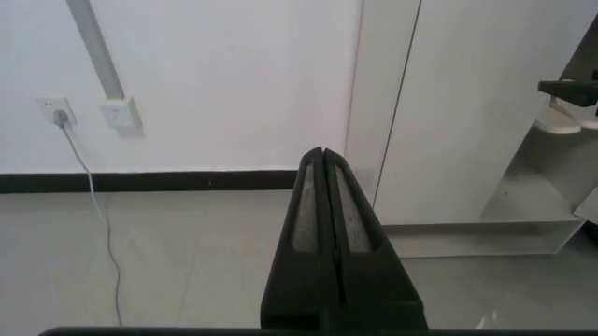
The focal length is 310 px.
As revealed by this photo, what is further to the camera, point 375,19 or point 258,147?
point 258,147

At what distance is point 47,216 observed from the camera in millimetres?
706

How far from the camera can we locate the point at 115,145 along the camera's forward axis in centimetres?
68.6

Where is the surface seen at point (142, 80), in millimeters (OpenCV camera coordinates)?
(-311, -181, 603)

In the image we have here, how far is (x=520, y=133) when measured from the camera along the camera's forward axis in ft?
1.483

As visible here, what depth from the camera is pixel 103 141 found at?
0.678 metres

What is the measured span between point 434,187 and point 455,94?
16.9 centimetres

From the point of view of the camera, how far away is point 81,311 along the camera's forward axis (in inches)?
22.14

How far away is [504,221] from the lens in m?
0.589

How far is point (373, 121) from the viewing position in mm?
431

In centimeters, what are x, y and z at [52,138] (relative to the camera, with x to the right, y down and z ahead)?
(-54.5, -7.3, 66.9)

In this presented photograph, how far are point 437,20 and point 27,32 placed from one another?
2.222 ft

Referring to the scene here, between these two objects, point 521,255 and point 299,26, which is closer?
point 299,26

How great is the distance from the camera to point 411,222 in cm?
56.8

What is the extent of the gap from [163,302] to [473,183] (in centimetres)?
60.1

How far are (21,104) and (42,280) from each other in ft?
1.184

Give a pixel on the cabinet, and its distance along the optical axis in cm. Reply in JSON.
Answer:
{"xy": [467, 111], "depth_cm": 42.1}

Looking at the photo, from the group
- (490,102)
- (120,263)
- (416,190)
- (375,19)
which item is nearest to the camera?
(375,19)
